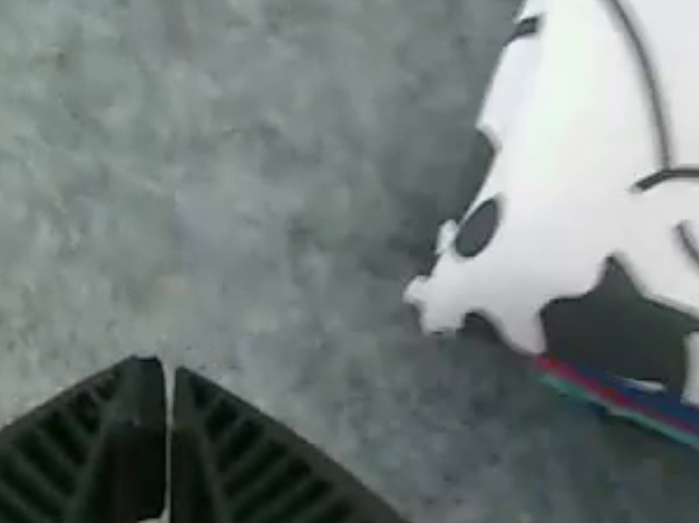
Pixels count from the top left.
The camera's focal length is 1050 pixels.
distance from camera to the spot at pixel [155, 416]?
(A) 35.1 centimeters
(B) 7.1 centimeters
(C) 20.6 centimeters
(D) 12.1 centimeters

D

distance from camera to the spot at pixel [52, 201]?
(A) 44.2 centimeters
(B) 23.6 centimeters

B

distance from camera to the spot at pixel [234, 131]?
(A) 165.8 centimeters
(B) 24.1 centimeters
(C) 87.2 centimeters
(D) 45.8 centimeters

B

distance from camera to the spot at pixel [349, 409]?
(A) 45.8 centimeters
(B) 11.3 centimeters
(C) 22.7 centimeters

C

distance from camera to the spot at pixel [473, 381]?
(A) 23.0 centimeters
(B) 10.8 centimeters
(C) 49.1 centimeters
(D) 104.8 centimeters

A

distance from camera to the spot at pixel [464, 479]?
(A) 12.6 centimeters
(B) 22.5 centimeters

B

